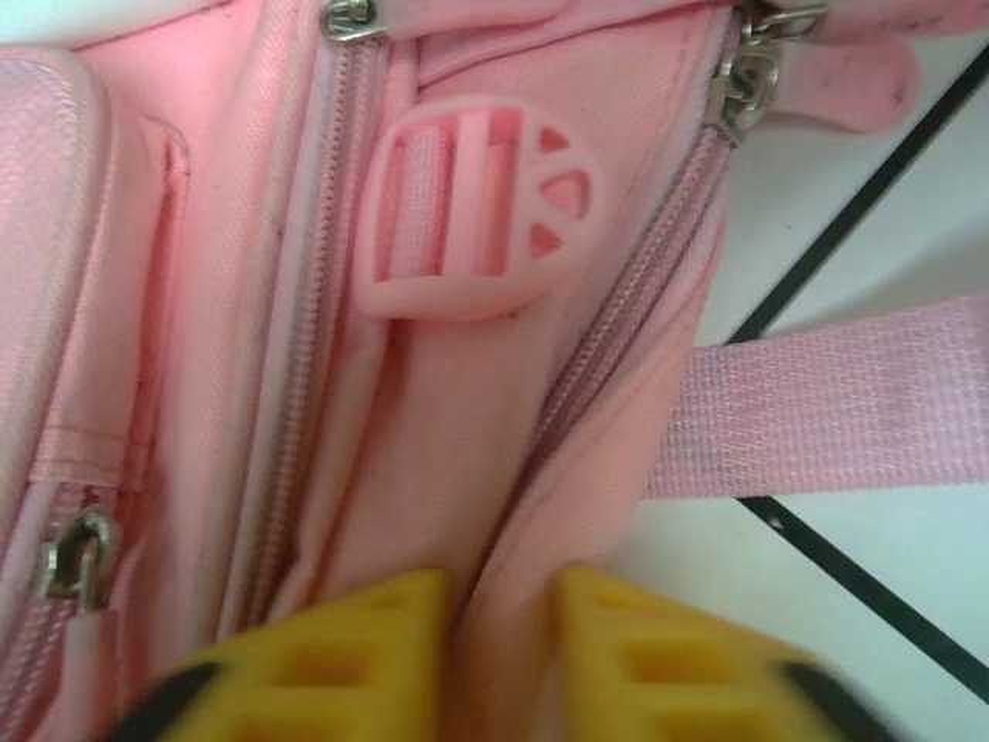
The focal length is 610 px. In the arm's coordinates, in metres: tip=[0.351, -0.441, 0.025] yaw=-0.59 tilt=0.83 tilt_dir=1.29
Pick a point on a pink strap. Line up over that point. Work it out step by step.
Pink strap: pixel (873, 402)
Spot straight below the gripper: (500, 597)
Error right in the picture ≈ 0.058 m
Error up in the picture ≈ 0.029 m
Picture right, in the arm's axes = (cos(yaw), sin(yaw)) = (cos(-0.59), sin(-0.59)) = (0.831, -0.556)
Picture up, in the arm's axes = (-sin(yaw), cos(yaw)) = (0.556, 0.831)
Move = error right × picture right + error up × picture up = 0.058 × (0.831, -0.556) + 0.029 × (0.556, 0.831) = (0.064, -0.008) m
Goal = tip + move = (0.351, -0.441) + (0.064, -0.008) = (0.415, -0.449) m
Distance to move = √(0.064² + (-0.008)²) = 0.064 m
Already lined up (within 0.02 m)? 0.064 ≥ 0.02, so no
